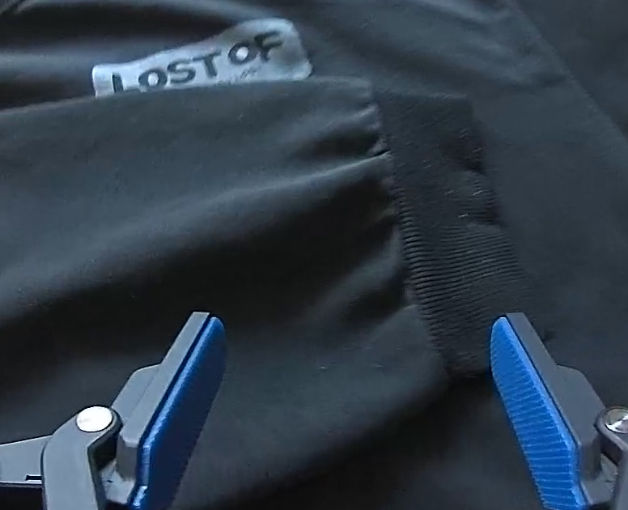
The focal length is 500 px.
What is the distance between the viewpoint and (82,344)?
0.15 meters

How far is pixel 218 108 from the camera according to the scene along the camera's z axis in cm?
18.7

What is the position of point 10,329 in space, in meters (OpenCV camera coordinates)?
(-0.101, 0.028, 0.144)

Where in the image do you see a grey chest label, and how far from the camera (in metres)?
(203,68), 0.207 metres

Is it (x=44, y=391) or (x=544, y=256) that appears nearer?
(x=44, y=391)

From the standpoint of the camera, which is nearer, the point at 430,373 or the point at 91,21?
the point at 430,373

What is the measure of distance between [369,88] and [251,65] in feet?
0.19

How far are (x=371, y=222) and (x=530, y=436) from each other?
0.09m

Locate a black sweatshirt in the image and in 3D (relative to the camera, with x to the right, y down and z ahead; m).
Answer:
[155,193], at (-0.057, -0.021, 0.171)

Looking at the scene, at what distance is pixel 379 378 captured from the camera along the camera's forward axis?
146 mm

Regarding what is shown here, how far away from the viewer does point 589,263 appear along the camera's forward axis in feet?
0.56

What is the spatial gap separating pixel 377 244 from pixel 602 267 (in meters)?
0.09

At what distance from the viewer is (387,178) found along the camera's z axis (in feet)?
0.55

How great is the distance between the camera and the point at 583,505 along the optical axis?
61 millimetres

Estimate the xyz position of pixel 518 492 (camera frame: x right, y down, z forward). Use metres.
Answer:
(0.063, 0.079, 0.139)

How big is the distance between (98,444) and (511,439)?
12.6 centimetres

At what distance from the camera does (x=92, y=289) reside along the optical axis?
15.1 cm

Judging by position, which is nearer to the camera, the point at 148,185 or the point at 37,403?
the point at 37,403

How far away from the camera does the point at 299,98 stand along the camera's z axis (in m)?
0.19
